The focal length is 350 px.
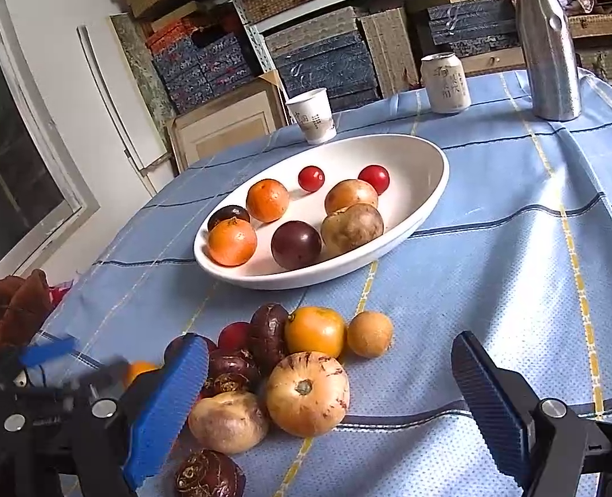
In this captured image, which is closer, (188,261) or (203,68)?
(188,261)

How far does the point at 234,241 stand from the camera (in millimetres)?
307

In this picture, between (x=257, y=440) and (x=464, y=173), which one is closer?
(x=257, y=440)

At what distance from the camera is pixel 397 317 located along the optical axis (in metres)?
0.22

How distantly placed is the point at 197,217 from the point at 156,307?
0.646 feet

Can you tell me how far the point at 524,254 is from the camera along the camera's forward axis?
199 millimetres

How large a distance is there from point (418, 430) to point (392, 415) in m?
0.02

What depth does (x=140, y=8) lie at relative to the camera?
4.380 ft

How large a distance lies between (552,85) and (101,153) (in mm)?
1617

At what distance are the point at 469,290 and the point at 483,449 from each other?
10.8 cm

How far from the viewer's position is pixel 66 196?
1.28 m

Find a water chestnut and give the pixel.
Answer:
(209,485)

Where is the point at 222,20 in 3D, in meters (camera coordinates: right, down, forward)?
(-0.445, -1.144, 1.479)

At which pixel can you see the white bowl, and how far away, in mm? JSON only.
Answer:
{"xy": [421, 173], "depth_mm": 326}

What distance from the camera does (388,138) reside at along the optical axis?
1.257 ft

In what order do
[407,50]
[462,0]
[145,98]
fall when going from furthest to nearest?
[145,98] → [407,50] → [462,0]

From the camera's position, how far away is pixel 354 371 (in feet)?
0.65

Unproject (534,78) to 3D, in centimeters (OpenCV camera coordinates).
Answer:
(28.3, -21.5, 33.7)

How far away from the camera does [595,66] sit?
0.82m
